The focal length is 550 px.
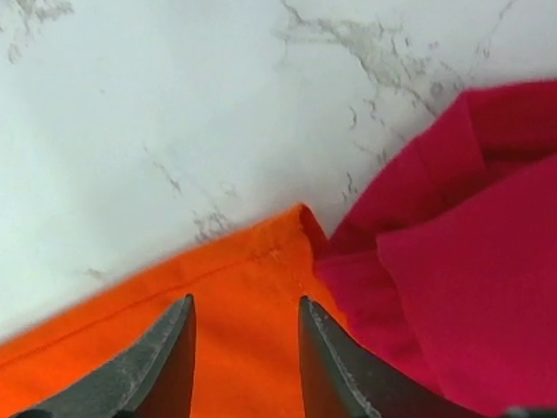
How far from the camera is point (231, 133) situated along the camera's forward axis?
19.5cm

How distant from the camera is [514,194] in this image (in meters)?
0.15

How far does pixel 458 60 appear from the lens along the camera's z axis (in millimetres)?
179

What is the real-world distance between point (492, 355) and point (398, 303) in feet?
0.10

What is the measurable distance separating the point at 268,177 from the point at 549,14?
0.10 meters

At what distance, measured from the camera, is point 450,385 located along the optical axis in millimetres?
157

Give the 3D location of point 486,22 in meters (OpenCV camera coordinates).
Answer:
(0.065, -0.058, 0.176)

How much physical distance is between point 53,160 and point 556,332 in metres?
0.18

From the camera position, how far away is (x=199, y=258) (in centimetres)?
19.7

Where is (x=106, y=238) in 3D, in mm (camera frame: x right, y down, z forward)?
(-67, 12, 208)

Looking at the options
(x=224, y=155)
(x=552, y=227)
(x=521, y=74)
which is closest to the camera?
(x=552, y=227)

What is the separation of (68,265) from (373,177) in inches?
4.84

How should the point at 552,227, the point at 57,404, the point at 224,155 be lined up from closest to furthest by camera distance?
the point at 57,404 → the point at 552,227 → the point at 224,155

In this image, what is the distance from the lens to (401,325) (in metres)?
0.17

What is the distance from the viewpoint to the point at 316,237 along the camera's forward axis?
18.5 cm

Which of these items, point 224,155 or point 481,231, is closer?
point 481,231

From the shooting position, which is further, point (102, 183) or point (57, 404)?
point (102, 183)

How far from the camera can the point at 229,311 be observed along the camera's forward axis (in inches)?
7.77

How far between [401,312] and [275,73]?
0.09 m

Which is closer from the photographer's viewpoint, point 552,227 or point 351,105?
point 552,227

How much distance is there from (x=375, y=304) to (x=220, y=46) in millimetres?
103

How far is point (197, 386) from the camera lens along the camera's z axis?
0.667ft

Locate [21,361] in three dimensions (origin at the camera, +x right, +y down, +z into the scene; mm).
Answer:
(-106, 63, 216)
